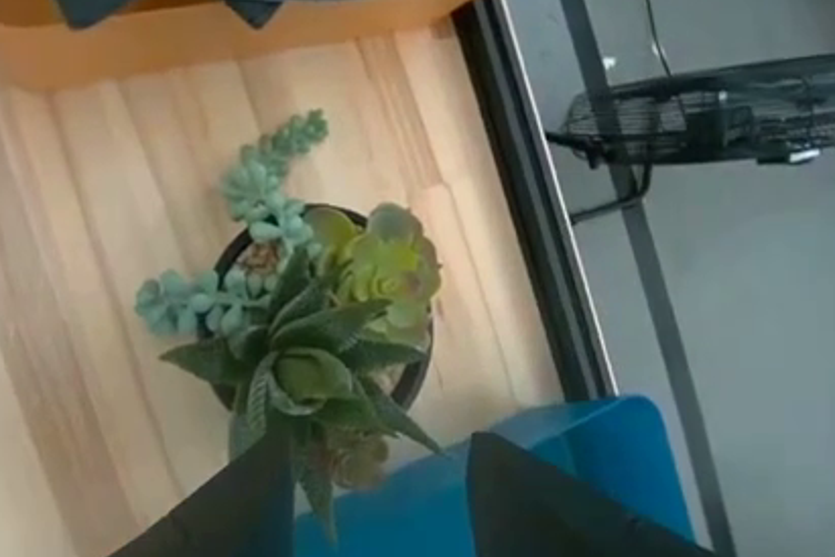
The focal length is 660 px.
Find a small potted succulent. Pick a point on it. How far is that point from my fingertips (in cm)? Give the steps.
Where the fingertips would meet: at (389, 460), depth ≈ 10.9 cm
Small potted succulent: at (303, 314), depth ≈ 22.3 cm
Ahead = object depth − fingertip depth = 22.3 − 10.9 = 11.4 cm
Right of the fingertips ≈ -1.8 cm
Down from the fingertips ≈ -3.0 cm
Straight-line distance = √(ahead² + right² + down²) = √(11.4² + (-1.8)² + (-3.0)²) = 11.9 cm
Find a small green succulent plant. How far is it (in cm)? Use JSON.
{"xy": [380, 259], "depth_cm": 25.2}
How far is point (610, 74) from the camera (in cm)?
149.8
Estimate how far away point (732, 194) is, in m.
1.69
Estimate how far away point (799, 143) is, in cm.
104.4
